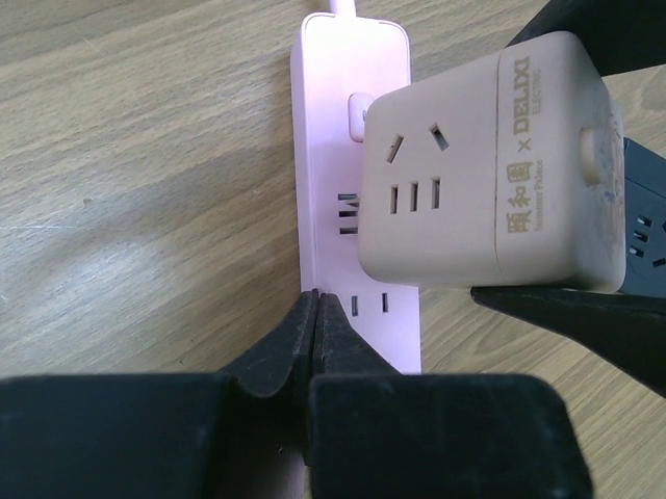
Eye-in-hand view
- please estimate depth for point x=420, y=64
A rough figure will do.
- 19 cm
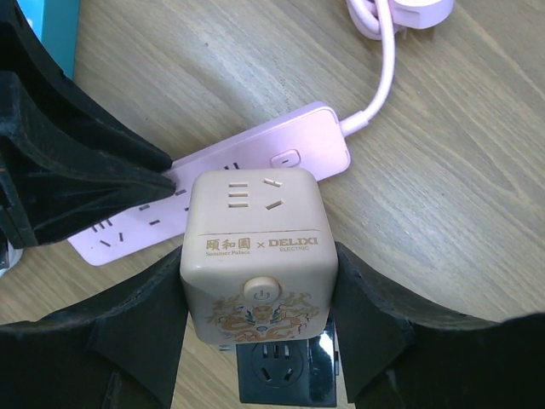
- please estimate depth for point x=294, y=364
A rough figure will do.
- 19 cm
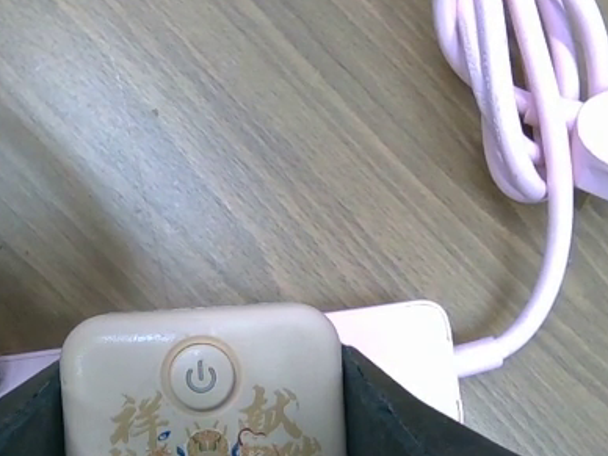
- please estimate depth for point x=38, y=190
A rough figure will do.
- 21 cm
